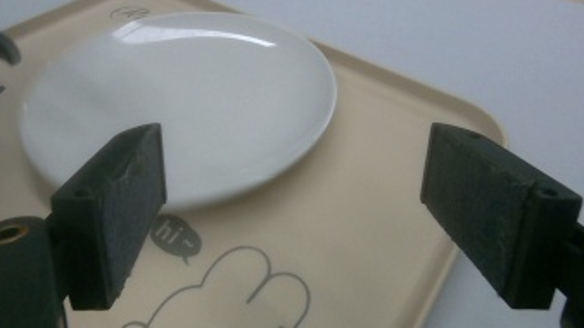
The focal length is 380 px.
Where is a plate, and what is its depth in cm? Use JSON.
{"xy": [211, 73], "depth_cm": 28.5}
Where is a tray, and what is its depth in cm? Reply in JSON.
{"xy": [323, 252], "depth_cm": 18.1}
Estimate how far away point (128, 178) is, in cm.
7.5
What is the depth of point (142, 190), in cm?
8.3
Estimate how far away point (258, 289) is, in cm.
16.9
